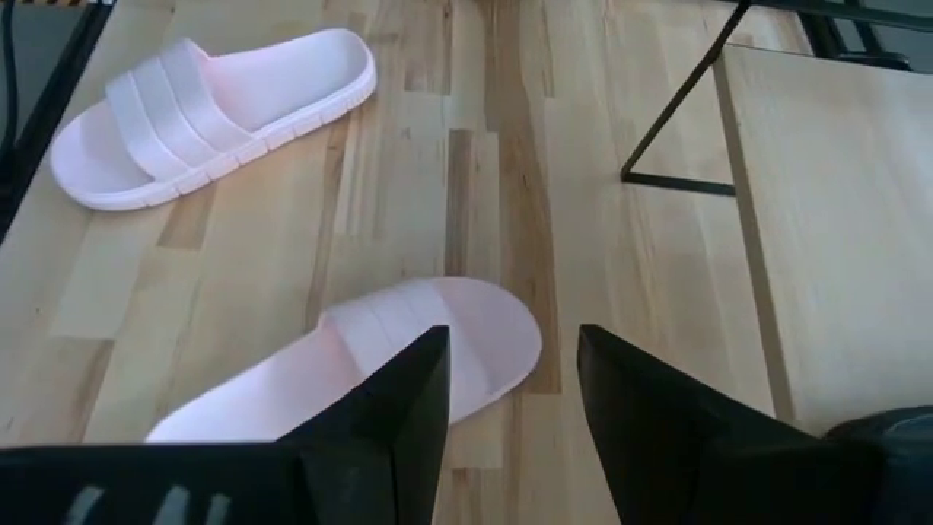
What does the pink slide at (x=198, y=111) measure lengthwise in cm?
24.9
In this picture, how far from the camera is the pink slide at (x=198, y=111) in cm?
33.5
